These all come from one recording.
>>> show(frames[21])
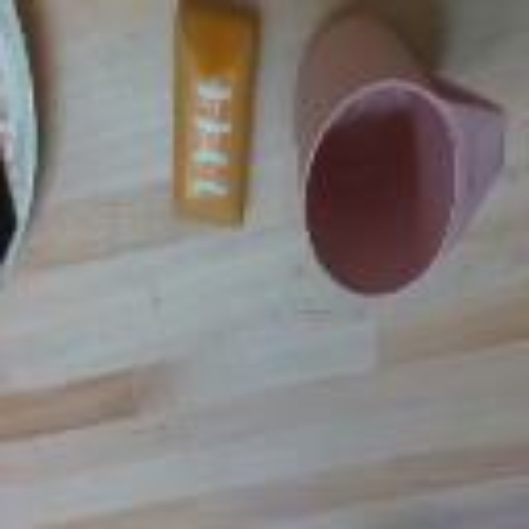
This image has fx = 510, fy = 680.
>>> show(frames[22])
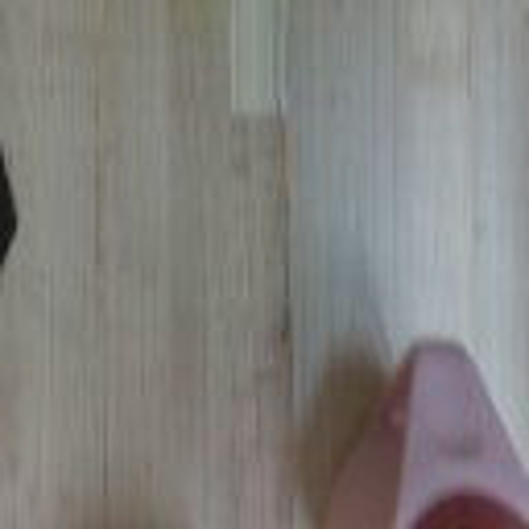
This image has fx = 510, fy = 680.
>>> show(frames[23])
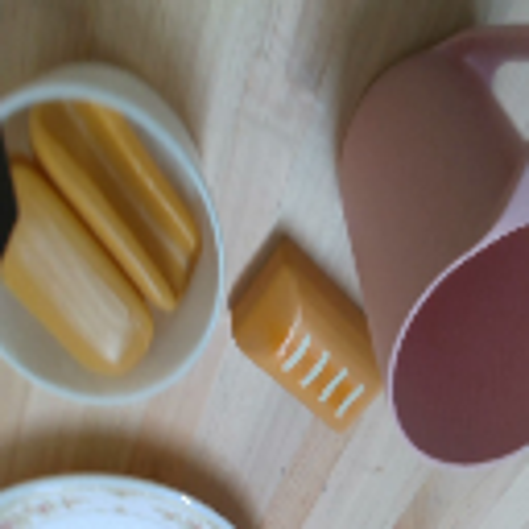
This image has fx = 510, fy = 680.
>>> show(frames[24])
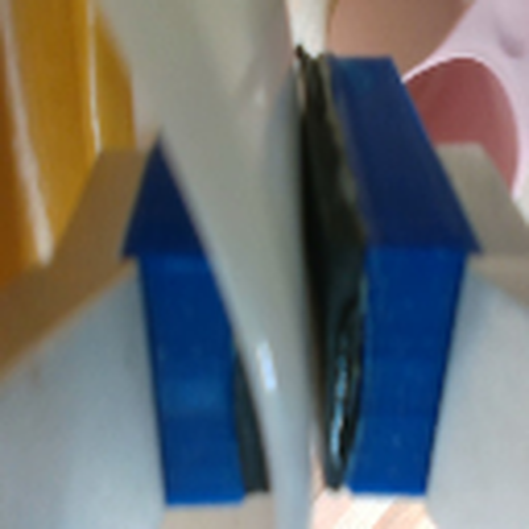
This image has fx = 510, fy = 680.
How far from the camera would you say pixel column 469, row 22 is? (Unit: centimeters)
20.3 centimeters
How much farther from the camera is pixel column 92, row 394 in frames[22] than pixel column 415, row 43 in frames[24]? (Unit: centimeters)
5.1 centimeters
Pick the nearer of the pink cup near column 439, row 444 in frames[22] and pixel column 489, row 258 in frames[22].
The pink cup near column 439, row 444 in frames[22]
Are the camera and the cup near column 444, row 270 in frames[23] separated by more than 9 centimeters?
Yes
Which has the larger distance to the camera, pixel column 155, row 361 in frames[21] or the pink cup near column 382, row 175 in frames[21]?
Pixel column 155, row 361 in frames[21]
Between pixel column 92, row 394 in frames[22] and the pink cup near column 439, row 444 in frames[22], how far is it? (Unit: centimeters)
17.4 centimeters
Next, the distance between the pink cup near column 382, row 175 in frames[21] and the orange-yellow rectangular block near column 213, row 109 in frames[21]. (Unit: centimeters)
11.1 centimeters
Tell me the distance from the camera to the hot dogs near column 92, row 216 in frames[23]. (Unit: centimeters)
20.2 centimeters
